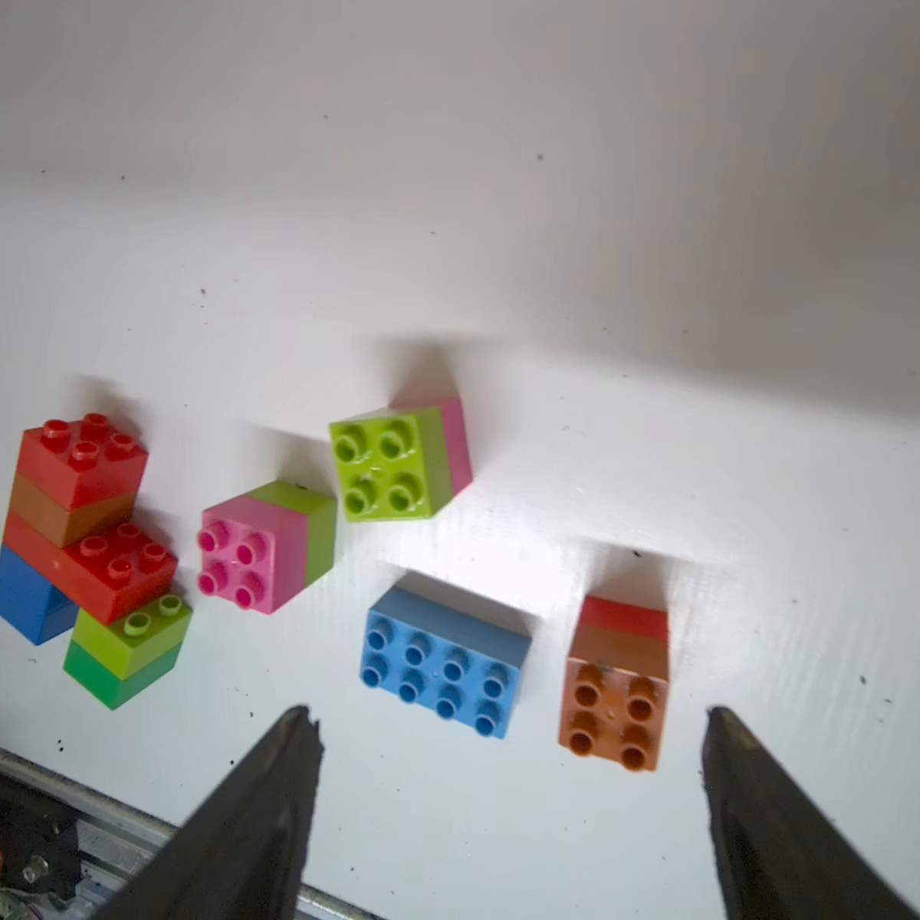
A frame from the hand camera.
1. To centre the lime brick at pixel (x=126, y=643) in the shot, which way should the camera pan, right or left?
Left
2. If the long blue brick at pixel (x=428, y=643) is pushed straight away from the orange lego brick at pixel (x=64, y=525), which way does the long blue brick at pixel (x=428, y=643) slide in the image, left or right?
Right
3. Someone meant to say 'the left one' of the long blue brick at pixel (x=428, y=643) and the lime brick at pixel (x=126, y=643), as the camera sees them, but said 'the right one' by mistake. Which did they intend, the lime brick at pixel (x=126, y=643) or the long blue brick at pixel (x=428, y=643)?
The lime brick
